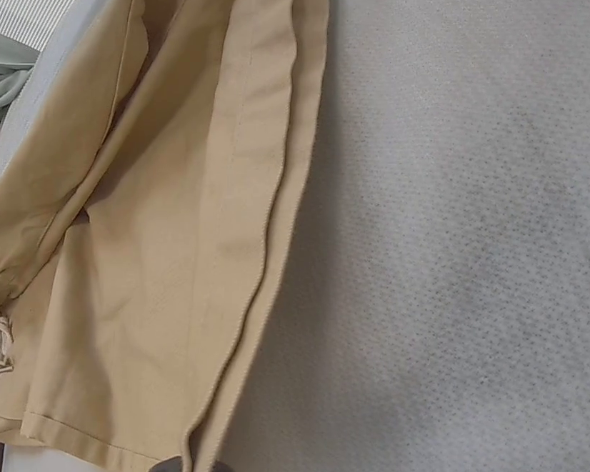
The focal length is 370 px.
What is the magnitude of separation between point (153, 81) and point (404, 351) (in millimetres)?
176

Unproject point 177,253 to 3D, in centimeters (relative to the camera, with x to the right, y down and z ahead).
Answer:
(-5.2, 0.7, 15.9)

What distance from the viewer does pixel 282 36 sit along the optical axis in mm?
124

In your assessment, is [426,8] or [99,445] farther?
[99,445]

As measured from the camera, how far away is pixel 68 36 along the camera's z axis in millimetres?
624

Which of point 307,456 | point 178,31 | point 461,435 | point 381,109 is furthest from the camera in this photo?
point 178,31

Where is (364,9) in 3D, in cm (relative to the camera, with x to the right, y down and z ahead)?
(3.1, -8.7, 13.7)

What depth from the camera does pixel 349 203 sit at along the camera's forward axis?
12.0 centimetres

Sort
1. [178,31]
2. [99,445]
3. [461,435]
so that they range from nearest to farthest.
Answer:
[461,435]
[99,445]
[178,31]

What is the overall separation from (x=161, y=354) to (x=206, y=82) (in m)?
0.135

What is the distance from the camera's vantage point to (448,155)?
0.342 feet

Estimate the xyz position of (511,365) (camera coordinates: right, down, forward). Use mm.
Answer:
(51, 28, 80)

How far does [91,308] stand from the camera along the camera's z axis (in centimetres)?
18.3

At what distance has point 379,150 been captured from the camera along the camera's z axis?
0.118 m

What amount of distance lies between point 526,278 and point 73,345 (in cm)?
19.5

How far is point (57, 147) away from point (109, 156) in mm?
40

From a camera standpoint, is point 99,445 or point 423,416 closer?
point 423,416

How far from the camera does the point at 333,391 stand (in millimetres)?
104

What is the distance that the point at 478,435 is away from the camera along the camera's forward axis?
0.078 meters

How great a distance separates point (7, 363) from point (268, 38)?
333 millimetres

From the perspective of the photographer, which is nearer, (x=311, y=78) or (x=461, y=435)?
(x=461, y=435)

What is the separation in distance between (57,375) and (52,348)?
17mm

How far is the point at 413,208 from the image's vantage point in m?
0.107
